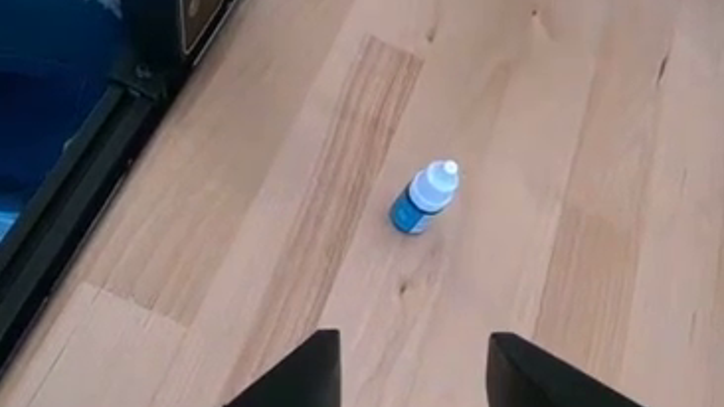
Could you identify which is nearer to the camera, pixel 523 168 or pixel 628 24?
pixel 523 168

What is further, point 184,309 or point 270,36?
point 270,36

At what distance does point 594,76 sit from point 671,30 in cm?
8.1

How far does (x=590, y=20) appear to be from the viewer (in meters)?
0.40

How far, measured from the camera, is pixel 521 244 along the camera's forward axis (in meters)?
0.31

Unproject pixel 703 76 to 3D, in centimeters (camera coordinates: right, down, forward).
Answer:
(21.2, -7.9, 40.4)

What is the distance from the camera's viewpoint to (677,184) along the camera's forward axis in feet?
1.17

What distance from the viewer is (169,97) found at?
0.29 m

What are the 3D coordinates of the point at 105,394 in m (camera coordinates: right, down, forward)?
(-0.095, 0.071, 0.232)

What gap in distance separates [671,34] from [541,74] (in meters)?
0.11

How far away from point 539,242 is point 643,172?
87 millimetres

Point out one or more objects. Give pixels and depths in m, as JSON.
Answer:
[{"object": "bottle", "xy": [422, 196], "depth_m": 0.271}]

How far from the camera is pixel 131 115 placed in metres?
0.28

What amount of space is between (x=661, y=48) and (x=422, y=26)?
16.0cm

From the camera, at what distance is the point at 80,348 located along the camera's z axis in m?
0.24

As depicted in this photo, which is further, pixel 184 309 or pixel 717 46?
pixel 717 46

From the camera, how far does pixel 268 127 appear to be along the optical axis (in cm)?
30.2

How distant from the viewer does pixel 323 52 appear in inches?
13.00
